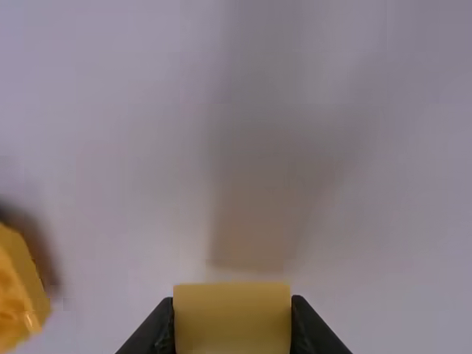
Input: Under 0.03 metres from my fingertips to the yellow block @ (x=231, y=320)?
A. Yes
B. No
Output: A
